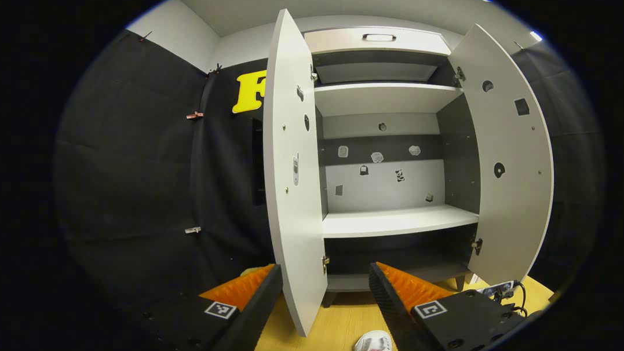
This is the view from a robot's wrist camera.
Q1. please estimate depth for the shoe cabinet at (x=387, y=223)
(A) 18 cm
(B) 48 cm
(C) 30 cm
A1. (B)

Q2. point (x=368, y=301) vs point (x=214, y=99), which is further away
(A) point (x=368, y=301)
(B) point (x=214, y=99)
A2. (B)

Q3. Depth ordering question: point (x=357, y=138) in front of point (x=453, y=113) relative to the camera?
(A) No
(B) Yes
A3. (A)

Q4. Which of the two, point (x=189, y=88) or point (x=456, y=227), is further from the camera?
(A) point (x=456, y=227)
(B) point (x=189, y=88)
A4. (B)

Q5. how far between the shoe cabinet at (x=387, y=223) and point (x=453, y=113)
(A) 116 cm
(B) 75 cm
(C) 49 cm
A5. (C)

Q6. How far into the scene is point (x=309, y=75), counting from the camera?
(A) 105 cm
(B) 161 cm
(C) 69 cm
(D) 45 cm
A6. (D)

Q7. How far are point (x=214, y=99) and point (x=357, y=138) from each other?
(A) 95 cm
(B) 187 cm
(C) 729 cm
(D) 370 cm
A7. (A)

